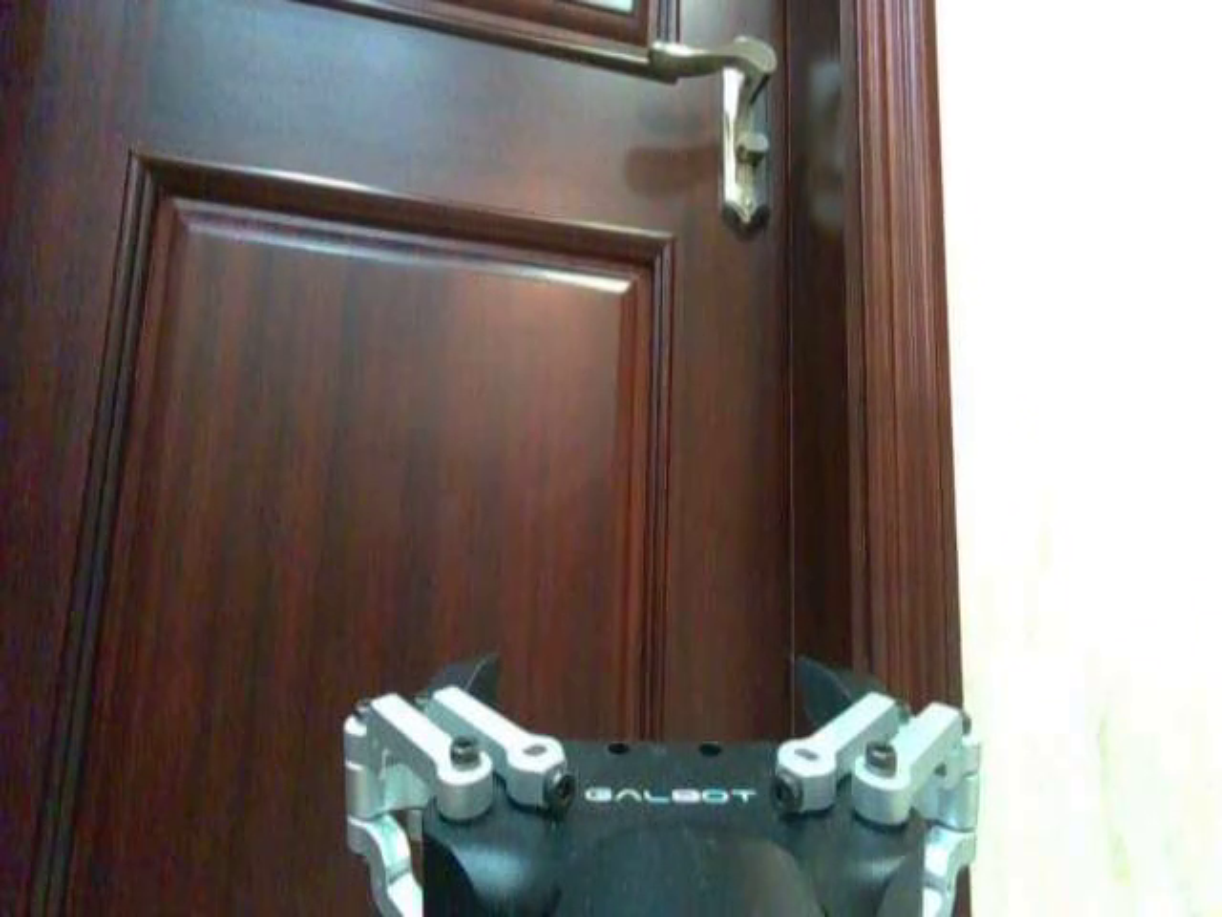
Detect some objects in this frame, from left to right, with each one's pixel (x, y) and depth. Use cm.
brown wooden door: [356, 348], 50.7 cm
metal door handle: [745, 65], 55.9 cm

